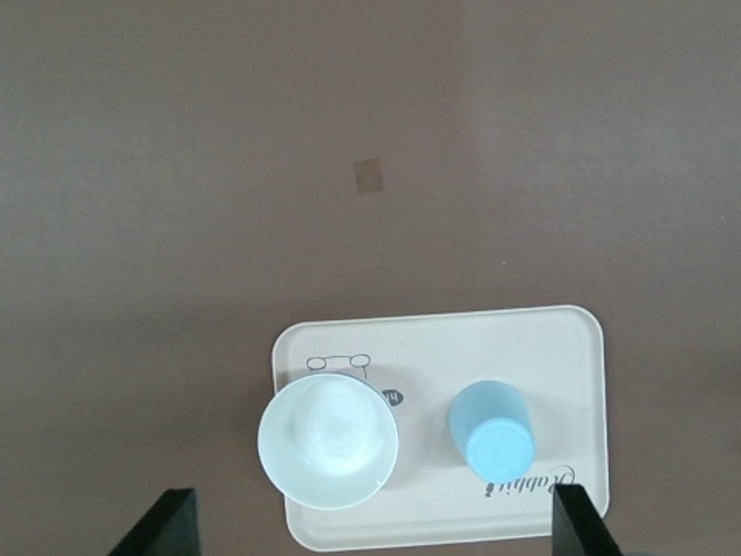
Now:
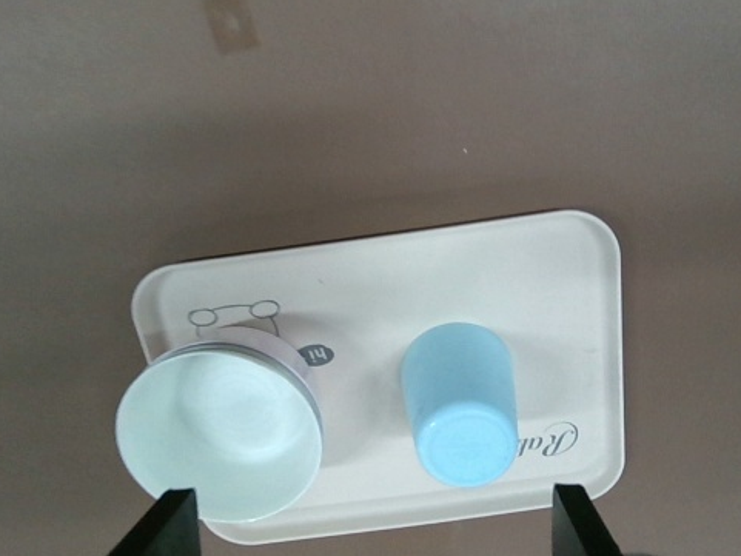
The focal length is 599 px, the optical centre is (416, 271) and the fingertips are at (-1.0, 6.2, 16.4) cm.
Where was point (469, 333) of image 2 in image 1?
[499, 386]
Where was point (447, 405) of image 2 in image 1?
[487, 420]
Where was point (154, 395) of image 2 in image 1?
[282, 411]
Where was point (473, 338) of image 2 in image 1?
[502, 389]
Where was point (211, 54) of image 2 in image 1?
[353, 194]
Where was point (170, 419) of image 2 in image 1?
[285, 435]
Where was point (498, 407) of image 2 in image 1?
[521, 423]
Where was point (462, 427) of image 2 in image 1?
[496, 434]
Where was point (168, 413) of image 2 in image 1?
[285, 430]
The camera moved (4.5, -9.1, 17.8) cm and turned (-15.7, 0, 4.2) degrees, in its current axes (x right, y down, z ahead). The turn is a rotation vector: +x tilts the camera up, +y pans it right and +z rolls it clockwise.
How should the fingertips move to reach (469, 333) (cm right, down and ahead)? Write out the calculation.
Same point in image 1: (499, 386)
Lens distortion: small
Corrected for the turn = (499, 386) rotated by (15.7, 0, -4.2) degrees = (500, 214)
Disparity in y = 214 - 333 = -119 px
Pixels from centre = 214 - 271 = -57 px
Depth = (focal length * move down - pixels from centre * move ahead) / disparity = (599 * (-9.1) - (-57) * 17.8) / (-119) = (-5450.9 - (-1014.6)) / (-119) = -4436.3 / (-119) = 37.3 cm
Right of the camera = (x - centre x) * depth / focal length = (469 - 416) * 37.3 / 599 = 3.3 cm
Down from the camera = (y - centre y) * depth / focal length = (333 - 271) * 37.3 / 599 = 3.9 cm
Offset = (right, down, depth) - fingertips = (3.3, 3.9, 37.3) - (-1.0, 6.2, 16.4) = (4.3, -2.3, 20.9) cm
Between the fingers? no
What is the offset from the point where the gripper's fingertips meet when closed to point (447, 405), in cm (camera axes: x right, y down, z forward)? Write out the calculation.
Same point in image 1: (487, 420)
Lens distortion: small
Corrected for the turn = (487, 420) rotated by (15.7, 0, -4.2) degrees = (489, 248)
Disparity in y = 248 - 405 = -157 px
Pixels from centre = 248 - 271 = -23 px
Depth = (focal length * move down - pixels from centre * move ahead) / disparity = (599 * (-9.1) - (-23) * 17.8) / (-157) = (-5450.9 - (-409.4)) / (-157) = -5041.5 / (-157) = 32.1 cm
Right of the camera = (x - centre x) * depth / focal length = (447 - 416) * 32.1 / 599 = 1.7 cm
Down from the camera = (y - centre y) * depth / focal length = (405 - 271) * 32.1 / 599 = 7.2 cm
Offset = (right, down, depth) - fingertips = (1.7, 7.2, 32.1) - (-1.0, 6.2, 16.4) = (2.7, 1.0, 15.7) cm
Between the fingers? no
